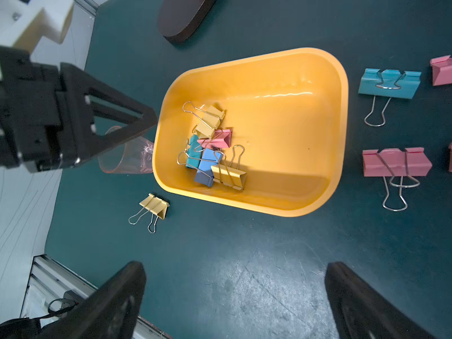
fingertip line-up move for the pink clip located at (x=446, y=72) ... right 8.3 inches, up 3.2 inches
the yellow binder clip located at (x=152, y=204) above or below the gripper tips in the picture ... above
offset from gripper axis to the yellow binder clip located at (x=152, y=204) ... left 5.7 inches, down 4.9 inches
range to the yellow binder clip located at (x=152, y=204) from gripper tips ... 11.4 inches
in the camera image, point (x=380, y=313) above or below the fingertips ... below
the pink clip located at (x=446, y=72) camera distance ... 7.4 inches
